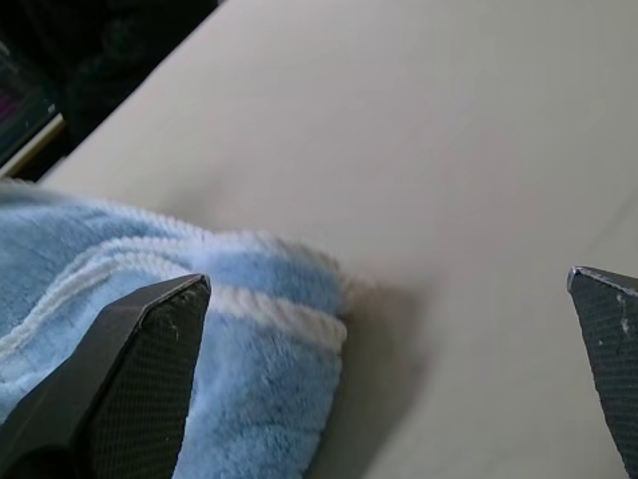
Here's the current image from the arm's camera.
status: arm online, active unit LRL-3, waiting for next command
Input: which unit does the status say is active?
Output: the active unit is LRL-3.
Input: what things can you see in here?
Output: there's a fluffy blue cloth with white edging, two dark gripper fingers, a pale surface and something dark in the top left corner.
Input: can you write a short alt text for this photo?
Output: a gripper's view of a soft blue cloth with white trim on a pale surface.
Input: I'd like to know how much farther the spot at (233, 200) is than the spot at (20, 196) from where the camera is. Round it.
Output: 2 inches
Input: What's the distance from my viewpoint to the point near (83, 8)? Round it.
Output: 35 inches
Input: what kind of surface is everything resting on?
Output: a smooth, pale tabletop
